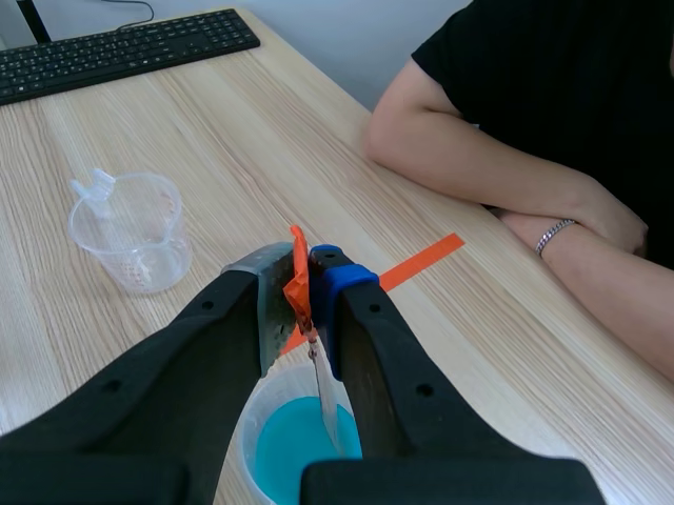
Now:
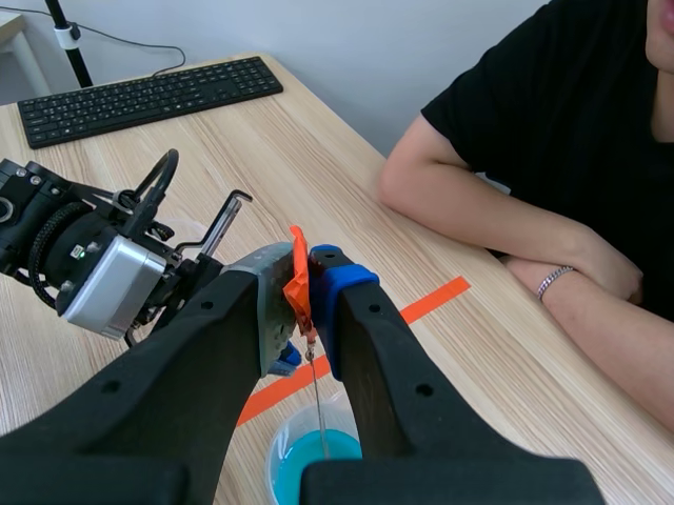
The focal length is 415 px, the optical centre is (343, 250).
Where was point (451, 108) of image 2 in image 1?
[444, 51]
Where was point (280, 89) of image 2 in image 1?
[257, 43]
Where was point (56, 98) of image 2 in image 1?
[8, 53]
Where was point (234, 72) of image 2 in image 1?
[206, 25]
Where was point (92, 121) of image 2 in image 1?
[49, 78]
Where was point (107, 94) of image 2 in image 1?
[66, 49]
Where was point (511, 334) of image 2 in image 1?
[509, 292]
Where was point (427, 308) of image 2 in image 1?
[418, 267]
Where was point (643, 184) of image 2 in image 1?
[652, 125]
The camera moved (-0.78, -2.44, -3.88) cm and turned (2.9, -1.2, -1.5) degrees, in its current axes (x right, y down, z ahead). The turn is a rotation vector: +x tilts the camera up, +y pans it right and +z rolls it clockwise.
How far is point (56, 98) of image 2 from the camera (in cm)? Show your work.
In image 1: (8, 53)
Lens distortion: too large to triangulate
Depth ≈ 66.6 cm
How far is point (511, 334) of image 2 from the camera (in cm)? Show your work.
In image 1: (509, 292)
Lens distortion: small
Corrected for the turn = (509, 292) rotated by (-2.9, 1.2, 1.5) degrees = (519, 318)
Parallax in y = 318 - 334 = -16 px
Pixels from centre = 318 - 250 = 68 px
Depth = (focal length * move down - pixels from centre * move ahead) / parallax = (415 * (-2.44) - 68 * (-3.88)) / (-16) = (-1012.6 - (-263.84)) / (-16) = -748.76 / (-16) = 46.8 cm
